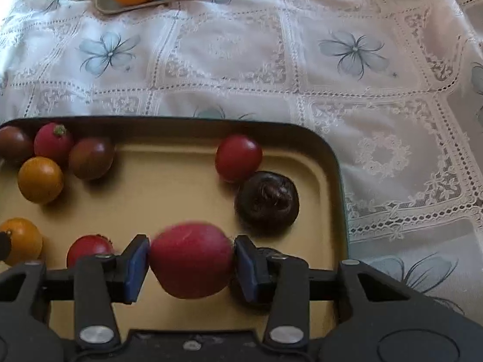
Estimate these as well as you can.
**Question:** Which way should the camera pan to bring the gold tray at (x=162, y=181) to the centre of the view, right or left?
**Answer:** Left

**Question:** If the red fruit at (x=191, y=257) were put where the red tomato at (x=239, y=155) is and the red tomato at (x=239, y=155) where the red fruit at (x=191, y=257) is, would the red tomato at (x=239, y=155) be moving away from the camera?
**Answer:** No

